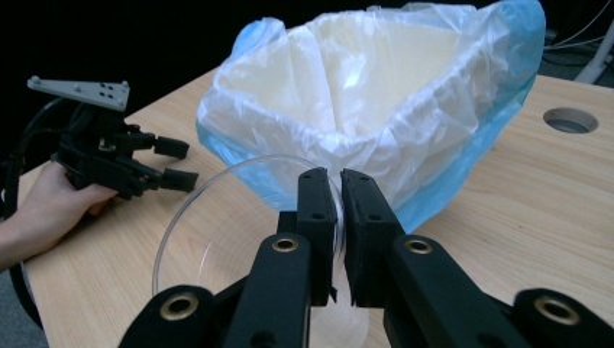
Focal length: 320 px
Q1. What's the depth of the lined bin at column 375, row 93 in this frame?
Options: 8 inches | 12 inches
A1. 12 inches

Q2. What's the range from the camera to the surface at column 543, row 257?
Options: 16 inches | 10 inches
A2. 10 inches

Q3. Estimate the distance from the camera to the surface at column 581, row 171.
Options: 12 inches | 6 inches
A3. 12 inches

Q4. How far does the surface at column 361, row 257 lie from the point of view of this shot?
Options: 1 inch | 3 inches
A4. 3 inches

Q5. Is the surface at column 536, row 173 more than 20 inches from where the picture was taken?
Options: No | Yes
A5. No

